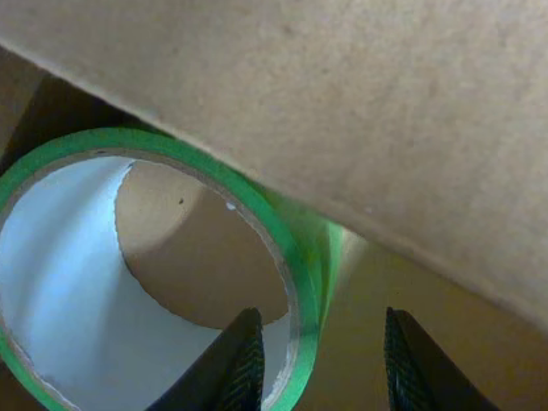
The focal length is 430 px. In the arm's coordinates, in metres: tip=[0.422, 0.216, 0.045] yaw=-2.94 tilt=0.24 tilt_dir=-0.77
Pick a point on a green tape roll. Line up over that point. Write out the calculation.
Green tape roll: pixel (27, 298)
Going straight down, the gripper lands at: (347, 240)
Gap right in the picture ≈ -0.087 m
Gap up in the picture ≈ -0.007 m
Picture right, in the arm's axes = (cos(yaw), sin(yaw)) = (cos(-2.94), sin(-2.94)) = (-0.980, -0.200)
Picture up, in the arm's axes = (-sin(yaw), cos(yaw)) = (0.200, -0.980)
Move = gap right × picture right + gap up × picture up = -0.087 × (-0.980, -0.200) + (-0.007) × (0.200, -0.980) = (0.084, 0.024) m
New position = tip + move = (0.422, 0.216) + (0.084, 0.024) = (0.506, 0.240) m
Distance to move = √(0.084² + 0.024²) = 0.087 m
Lined up before moving (within 0.02 m)? 0.087 ≥ 0.02, so no
